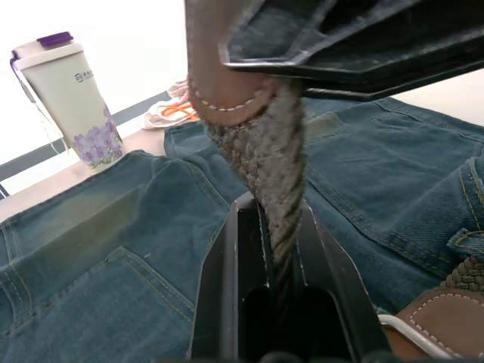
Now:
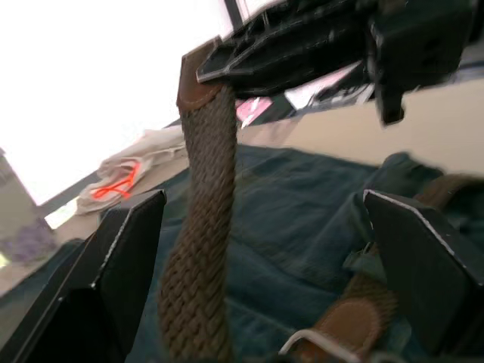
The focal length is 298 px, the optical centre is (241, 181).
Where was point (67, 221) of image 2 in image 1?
[135, 134]
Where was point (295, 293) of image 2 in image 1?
[374, 260]
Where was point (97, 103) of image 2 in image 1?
[179, 18]
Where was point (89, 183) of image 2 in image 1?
[159, 100]
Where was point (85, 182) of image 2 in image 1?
[155, 99]
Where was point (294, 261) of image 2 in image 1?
[377, 223]
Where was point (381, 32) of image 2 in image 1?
moved
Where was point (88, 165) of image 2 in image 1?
[160, 82]
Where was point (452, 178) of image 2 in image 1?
out of view
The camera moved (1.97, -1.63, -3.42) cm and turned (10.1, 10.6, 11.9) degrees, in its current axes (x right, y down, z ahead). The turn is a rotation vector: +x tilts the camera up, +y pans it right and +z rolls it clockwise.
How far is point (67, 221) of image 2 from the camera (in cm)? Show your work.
Same point in image 1: (135, 134)
Lens distortion: small
With the camera's turn undone = (135, 134) rotated by (-10.1, -10.6, -11.9) degrees = (66, 216)
Parallax in y = 216 - 221 = -5 px, too small to triangulate
Depth by eye ≈ 53.3 cm
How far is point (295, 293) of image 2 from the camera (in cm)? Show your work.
Same point in image 1: (374, 260)
Lens distortion: small
With the camera's turn undone = (374, 260) rotated by (-10.1, -10.6, -11.9) degrees = (336, 288)
Parallax in x = 336 - 295 = 41 px
Pixels from centre = 336 - 241 = 95 px
Depth = (focal length * move right - pixels from centre * move ahead) / parallax = (298 * 1.97 - 95 * (-3.42)) / 41 = (587.06 - (-324.9)) / 41 = 911.96 / 41 = 22.2 cm
